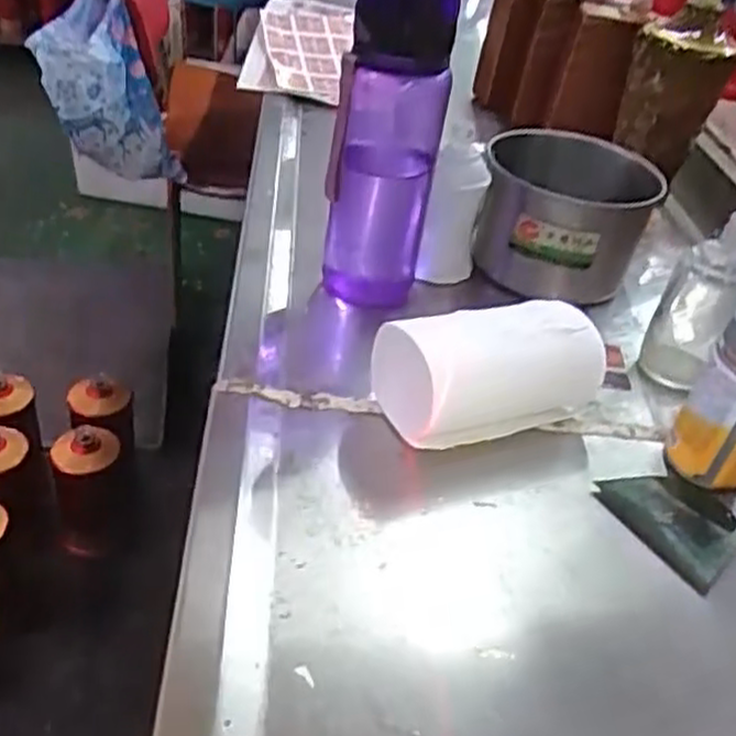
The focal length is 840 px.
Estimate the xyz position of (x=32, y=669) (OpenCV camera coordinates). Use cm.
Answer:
(-40.0, 35.9, 98.1)

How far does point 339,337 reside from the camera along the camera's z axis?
61.4cm

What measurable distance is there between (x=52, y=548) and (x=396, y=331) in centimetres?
78.2

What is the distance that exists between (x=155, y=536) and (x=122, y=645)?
0.149 meters

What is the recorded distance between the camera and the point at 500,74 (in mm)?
994

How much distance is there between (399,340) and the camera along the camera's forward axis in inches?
19.39

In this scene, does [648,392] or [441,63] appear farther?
[648,392]

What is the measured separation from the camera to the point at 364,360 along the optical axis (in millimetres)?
606

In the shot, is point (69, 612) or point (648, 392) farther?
point (69, 612)

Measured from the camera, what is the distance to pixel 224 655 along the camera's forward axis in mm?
366

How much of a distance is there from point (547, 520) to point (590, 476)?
0.054 metres

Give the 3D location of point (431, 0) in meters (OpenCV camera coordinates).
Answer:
(0.040, -0.233, 0.539)

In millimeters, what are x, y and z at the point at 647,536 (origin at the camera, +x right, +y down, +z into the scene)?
(155, 94, 474)

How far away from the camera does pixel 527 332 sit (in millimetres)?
515

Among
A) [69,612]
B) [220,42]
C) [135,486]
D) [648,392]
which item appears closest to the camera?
[648,392]

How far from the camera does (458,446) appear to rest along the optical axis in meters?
0.511

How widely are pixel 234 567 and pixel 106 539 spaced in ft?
2.528

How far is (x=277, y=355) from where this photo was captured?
2.091ft

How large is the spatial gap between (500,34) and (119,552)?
831mm

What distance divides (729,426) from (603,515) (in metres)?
0.088

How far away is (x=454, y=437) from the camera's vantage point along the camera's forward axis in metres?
0.510

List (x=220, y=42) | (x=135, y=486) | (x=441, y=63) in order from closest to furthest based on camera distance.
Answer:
(x=441, y=63)
(x=135, y=486)
(x=220, y=42)

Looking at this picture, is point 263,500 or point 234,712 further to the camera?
point 263,500
